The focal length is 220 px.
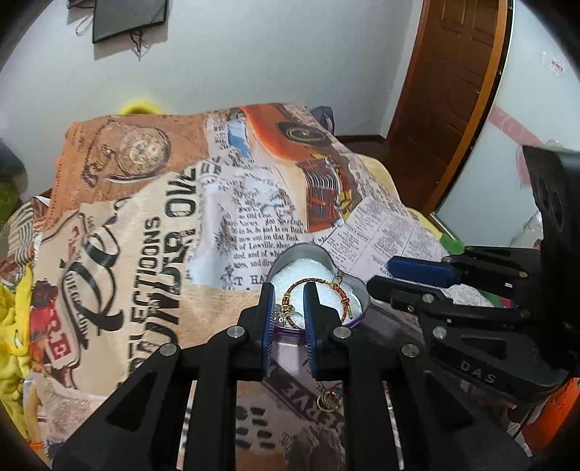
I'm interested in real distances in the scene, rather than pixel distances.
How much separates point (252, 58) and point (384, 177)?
1098 millimetres

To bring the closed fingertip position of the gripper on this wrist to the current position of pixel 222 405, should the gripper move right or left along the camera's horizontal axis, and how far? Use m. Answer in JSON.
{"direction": "left", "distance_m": 0.018}

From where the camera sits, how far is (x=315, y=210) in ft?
1.01

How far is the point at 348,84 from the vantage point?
1398 mm

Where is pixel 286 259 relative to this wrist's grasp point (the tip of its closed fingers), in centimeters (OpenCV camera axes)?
(-0.5, -0.8, 9.5)

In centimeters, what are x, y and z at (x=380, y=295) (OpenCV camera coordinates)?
(6.1, 4.2, 13.9)

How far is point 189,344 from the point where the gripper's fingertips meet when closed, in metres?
0.10

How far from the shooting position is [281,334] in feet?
0.57

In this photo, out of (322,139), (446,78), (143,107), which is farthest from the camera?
(446,78)

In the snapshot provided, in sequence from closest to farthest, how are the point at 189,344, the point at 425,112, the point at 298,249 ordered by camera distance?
the point at 189,344
the point at 298,249
the point at 425,112

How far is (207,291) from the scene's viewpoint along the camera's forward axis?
7.67 inches

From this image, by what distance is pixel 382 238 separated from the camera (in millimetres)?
281

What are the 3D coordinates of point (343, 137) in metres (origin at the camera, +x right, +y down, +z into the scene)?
(0.462, -0.851, 1.813)

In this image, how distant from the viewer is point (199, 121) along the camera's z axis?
23.22 inches

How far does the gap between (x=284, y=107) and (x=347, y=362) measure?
728mm

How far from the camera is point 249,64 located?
1008 mm

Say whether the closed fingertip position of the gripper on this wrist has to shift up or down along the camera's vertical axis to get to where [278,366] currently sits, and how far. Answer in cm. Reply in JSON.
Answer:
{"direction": "down", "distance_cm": 7.9}

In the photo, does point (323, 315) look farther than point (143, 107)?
No

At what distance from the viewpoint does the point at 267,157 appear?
485 mm

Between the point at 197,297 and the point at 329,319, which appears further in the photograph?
the point at 197,297

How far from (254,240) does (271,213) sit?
1.76 inches

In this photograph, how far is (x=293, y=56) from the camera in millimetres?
1070

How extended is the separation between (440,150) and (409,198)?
0.54 meters

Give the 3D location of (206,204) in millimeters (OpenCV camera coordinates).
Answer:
(-100, -34, 250)

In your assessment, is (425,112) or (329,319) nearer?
(329,319)

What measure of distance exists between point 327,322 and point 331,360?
0.067ft

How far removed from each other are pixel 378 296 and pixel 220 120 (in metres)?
0.67
